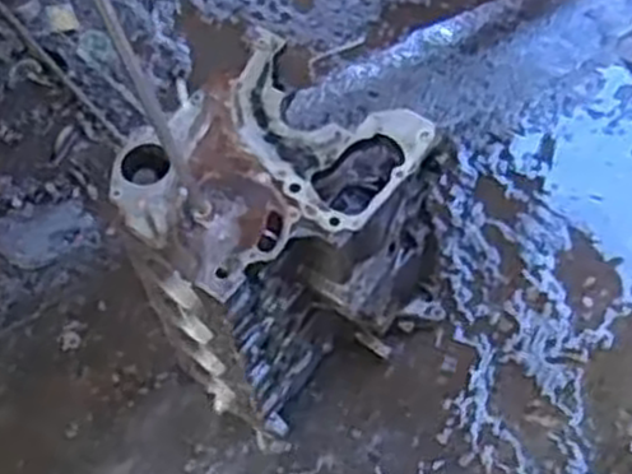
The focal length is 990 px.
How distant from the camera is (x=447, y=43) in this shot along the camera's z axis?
178.6 cm

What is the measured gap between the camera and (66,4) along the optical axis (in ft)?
6.248

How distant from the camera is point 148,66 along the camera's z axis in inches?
70.42

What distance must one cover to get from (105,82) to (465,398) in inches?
34.03

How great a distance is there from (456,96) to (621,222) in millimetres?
359

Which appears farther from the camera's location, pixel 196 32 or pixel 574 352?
pixel 196 32

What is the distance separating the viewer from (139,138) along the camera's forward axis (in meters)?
1.742

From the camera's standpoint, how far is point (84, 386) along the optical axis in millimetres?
1479

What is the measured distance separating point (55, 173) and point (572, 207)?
33.99 inches

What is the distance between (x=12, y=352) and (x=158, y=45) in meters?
0.651

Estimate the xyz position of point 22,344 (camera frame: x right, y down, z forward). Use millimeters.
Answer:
(-454, 166, 1514)

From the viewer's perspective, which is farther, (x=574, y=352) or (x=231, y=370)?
(x=574, y=352)

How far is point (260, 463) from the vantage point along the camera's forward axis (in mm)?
1395

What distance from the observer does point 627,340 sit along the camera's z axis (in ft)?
4.788

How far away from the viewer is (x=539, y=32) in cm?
178.0

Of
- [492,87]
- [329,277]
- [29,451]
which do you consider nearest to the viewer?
[329,277]

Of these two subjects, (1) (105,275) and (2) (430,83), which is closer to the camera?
(1) (105,275)

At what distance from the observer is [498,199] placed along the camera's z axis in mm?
1599

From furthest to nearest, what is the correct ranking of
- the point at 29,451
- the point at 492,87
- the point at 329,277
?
the point at 492,87
the point at 29,451
the point at 329,277

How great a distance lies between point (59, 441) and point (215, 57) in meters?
0.771

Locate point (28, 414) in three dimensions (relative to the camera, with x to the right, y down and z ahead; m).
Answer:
(-0.428, 0.265, 1.461)

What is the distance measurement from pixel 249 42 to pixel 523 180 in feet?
1.978

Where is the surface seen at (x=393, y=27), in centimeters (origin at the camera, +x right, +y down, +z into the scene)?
(14.2, -38.8, 182.9)
